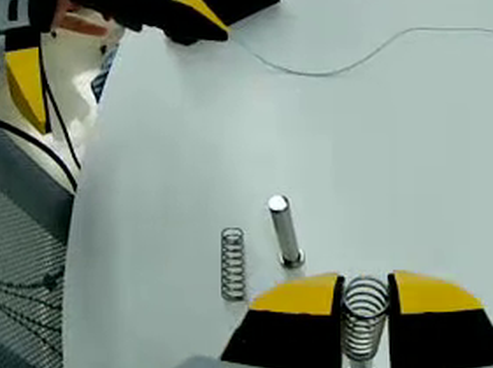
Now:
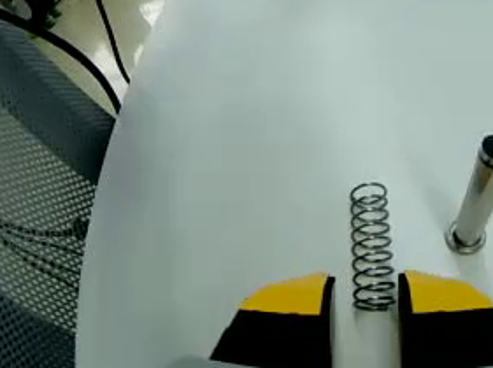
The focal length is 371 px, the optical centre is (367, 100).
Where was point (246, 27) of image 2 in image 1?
[162, 124]
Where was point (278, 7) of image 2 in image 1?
[184, 107]
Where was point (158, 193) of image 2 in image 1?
[111, 242]
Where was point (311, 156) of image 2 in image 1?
[203, 215]
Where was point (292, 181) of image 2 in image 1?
[192, 230]
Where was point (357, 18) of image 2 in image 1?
[239, 114]
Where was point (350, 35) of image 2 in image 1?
[233, 129]
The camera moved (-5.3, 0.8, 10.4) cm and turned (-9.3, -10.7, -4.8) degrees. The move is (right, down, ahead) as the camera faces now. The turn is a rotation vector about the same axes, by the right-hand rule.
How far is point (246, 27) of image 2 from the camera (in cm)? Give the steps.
Match in image 1: (162, 124)
Lens distortion: too large to triangulate
Depth by eye ≈ 27.7 cm
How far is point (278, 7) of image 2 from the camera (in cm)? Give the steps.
Match in image 1: (184, 107)
Lens distortion: too large to triangulate
Depth by eye ≈ 29.8 cm
